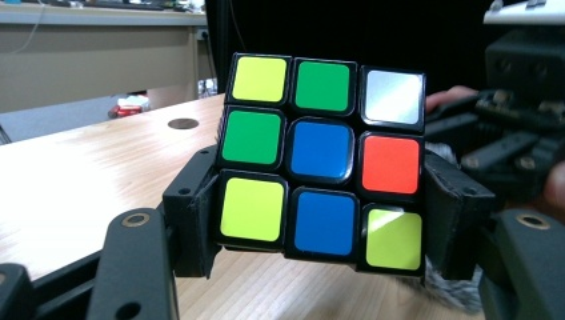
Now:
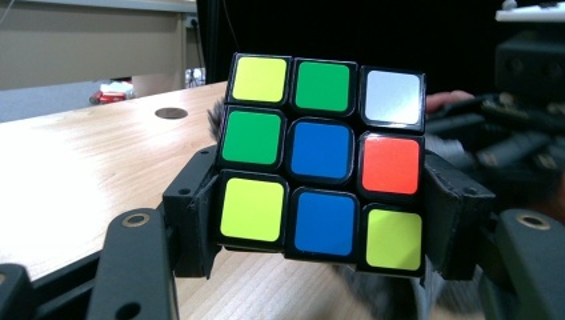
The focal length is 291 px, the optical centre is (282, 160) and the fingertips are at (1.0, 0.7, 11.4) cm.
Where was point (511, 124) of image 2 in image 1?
[504, 123]
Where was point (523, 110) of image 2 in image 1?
[514, 109]
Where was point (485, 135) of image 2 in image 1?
[479, 135]
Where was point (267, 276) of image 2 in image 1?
[274, 276]
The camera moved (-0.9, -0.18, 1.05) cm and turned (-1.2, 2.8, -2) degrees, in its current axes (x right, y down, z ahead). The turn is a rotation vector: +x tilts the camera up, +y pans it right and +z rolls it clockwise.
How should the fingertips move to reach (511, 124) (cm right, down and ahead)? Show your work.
In image 1: (504, 123)
Lens distortion: small
Without the rotation = (504, 123) rotated by (1.2, -2.8, 2) degrees = (484, 125)
Disparity in x = 484 − 511 = -27 px
Pixels from centre = 484 − 282 = 202 px
Depth = (focal length × move right − pixels from centre × move ahead) / disparity = (291 × (-0.9) − 202 × 1.05) / (-27) = (-261.9 − 212.1) / (-27) = -474 / (-27) = 17.6 cm
Right of the camera ≈ 14.0 cm
Down from the camera ≈ -2.2 cm
Offset = (right, down, depth) − fingertips = (14.0, -2.2, 17.6) − (1.0, 0.7, 11.4) = (13.0, -2.9, 6.2) cm
Would closing now pinch that exact spot? no
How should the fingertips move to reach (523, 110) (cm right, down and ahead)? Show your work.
In image 1: (514, 109)
Lens distortion: small
Without the rotation = (514, 109) rotated by (1.2, -2.8, 2) degrees = (494, 112)
Disparity in x = 494 − 523 = -29 px
Pixels from centre = 494 − 282 = 212 px
Depth = (focal length × move right − pixels from centre × move ahead) / disparity = (291 × (-0.9) − 212 × 1.05) / (-29) = (-261.9 − 222.6) / (-29) = -484.5 / (-29) = 16.7 cm
Right of the camera ≈ 14.0 cm
Down from the camera ≈ -2.9 cm
Offset = (right, down, depth) − fingertips = (14.0, -2.9, 16.7) − (1.0, 0.7, 11.4) = (13.0, -3.6, 5.3) cm
Would closing now pinch that exact spot? no
